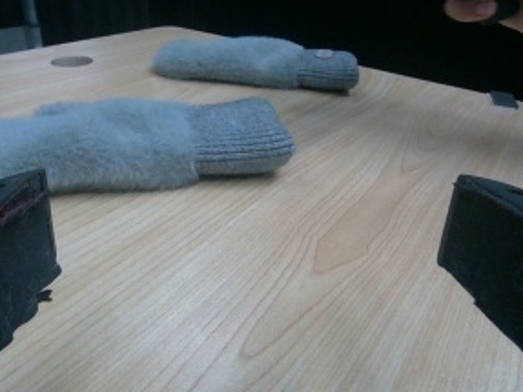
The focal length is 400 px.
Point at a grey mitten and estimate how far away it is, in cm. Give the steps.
Pixel: (259, 61)
Endpoints: (160, 52), (357, 71)
Size in the image = √((357 - 160)² + (71 - 52)²) = 198 px
Actual size ≈ 20.9 cm
Depth = focal length × actual size / size in the image = 400 × 20.9 / 198 = 42.2 cm
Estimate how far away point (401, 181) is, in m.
0.26
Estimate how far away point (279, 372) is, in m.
0.14
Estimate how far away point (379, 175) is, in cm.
26.9
